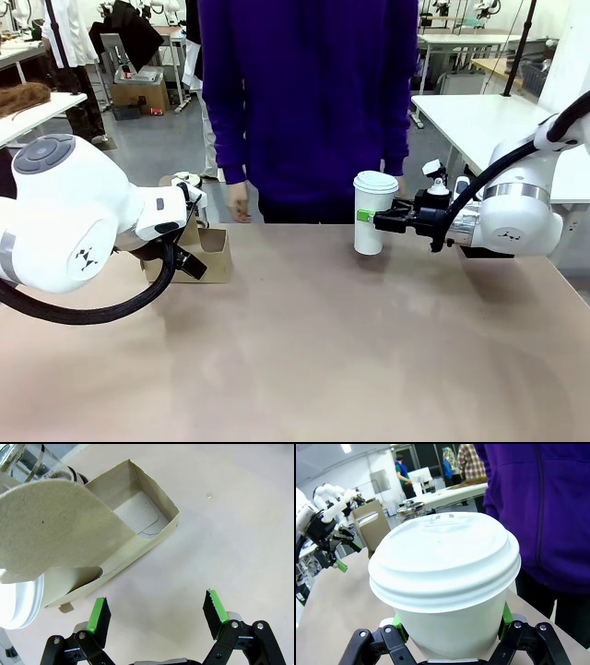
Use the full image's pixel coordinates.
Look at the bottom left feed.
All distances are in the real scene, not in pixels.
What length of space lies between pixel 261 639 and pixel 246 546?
18.8 cm

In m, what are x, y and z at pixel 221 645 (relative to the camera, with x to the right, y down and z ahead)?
(0.038, 0.045, 0.071)

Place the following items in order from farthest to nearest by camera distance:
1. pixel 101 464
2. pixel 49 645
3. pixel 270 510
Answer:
pixel 101 464 → pixel 270 510 → pixel 49 645

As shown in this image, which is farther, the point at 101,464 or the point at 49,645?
the point at 101,464

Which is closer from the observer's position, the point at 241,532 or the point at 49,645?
the point at 49,645

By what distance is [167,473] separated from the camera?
0.25 meters

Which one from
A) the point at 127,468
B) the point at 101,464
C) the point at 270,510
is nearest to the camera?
the point at 127,468

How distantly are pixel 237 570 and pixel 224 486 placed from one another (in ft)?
0.44

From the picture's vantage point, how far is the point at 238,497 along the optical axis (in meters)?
0.23

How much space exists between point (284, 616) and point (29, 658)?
540mm

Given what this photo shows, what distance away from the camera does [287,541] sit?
21.1 centimetres

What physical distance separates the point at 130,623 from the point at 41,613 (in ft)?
0.60

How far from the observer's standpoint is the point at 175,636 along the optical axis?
23.1cm

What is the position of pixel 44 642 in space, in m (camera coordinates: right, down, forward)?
(-0.209, 0.174, 0.262)

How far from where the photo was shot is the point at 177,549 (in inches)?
9.36

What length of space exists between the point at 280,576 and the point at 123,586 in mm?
259

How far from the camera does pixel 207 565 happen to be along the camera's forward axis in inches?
9.06

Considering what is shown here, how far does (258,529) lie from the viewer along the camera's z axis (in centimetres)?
22.1

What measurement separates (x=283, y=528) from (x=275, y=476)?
0.10 metres

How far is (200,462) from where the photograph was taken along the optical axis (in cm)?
23.9

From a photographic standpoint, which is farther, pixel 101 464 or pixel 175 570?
pixel 101 464

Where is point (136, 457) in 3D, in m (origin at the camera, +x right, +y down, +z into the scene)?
(-0.018, -0.173, 0.255)

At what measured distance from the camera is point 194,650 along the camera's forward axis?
22.5 centimetres
